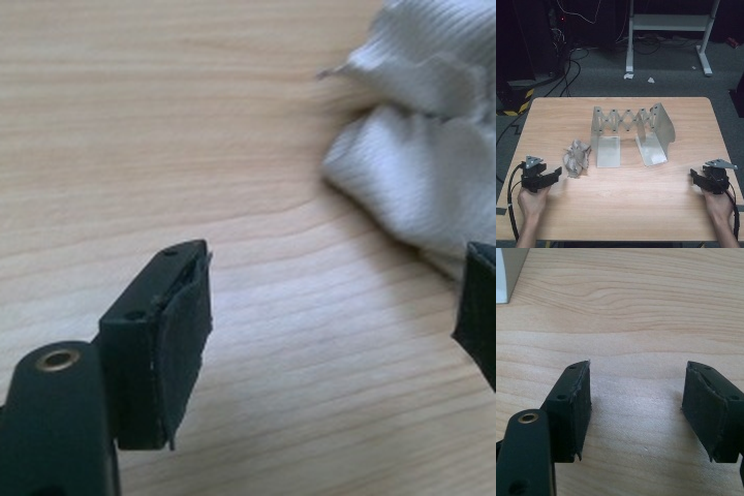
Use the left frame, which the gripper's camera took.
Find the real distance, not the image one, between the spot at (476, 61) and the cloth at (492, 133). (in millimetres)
28
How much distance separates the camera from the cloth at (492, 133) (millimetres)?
125
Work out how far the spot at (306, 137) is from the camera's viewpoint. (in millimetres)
174
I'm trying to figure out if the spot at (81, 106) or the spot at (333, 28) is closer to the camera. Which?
spot at (81, 106)
